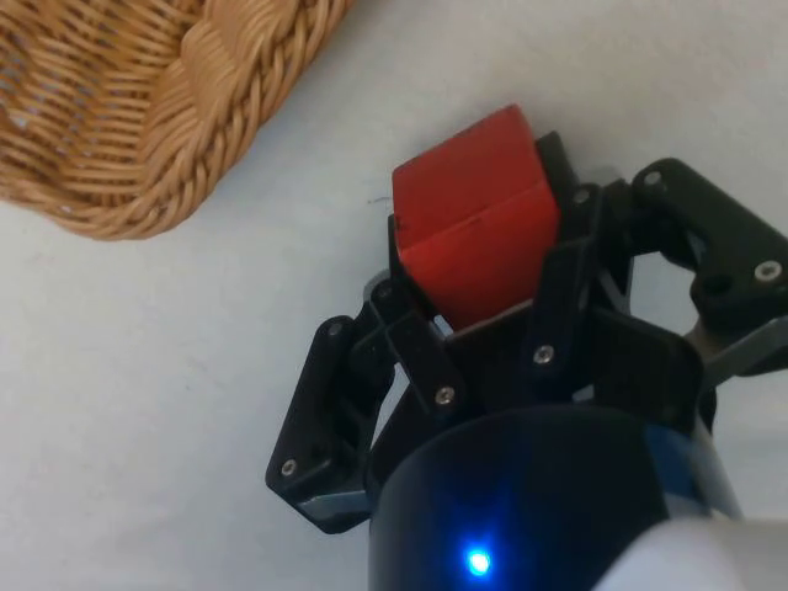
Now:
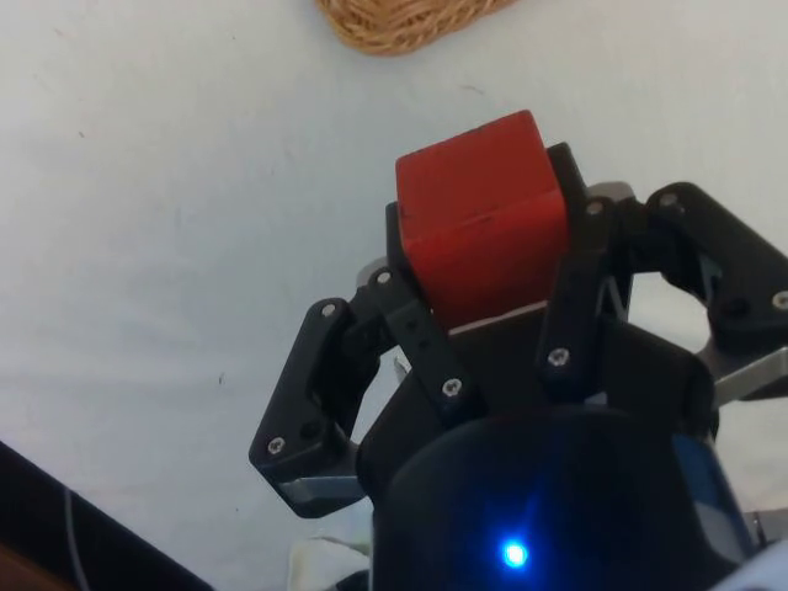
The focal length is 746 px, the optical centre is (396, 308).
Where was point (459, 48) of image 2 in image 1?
[336, 151]
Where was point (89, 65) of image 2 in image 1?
out of view
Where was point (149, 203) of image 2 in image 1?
[71, 465]
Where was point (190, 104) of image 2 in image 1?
[40, 345]
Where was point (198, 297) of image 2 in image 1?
[193, 545]
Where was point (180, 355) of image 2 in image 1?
out of view
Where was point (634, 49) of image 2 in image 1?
[617, 44]
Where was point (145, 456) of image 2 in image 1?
out of view
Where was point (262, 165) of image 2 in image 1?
[170, 384]
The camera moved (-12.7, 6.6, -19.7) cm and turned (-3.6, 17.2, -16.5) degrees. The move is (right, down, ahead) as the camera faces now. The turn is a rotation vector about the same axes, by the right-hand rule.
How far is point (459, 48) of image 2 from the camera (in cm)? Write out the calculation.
Match in image 1: (336, 151)
Lens distortion: small
Without the rotation = (336, 151) rotated by (3.6, -17.2, 16.5) degrees = (158, 45)
Parallax in x = 158 - 459 = -301 px
Pixels from centre = 158 - 396 = -238 px
Depth = (focal length * move right - pixels from centre * move ahead) / parallax = (746 * (-12.7) - (-238) * (-19.7)) / (-301) = (-9474.2 - 4688.6) / (-301) = -14162.8 / (-301) = 47.1 cm
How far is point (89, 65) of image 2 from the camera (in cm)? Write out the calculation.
Match in image 1: out of view, so can't triangulate
Depth ~ 46.7 cm
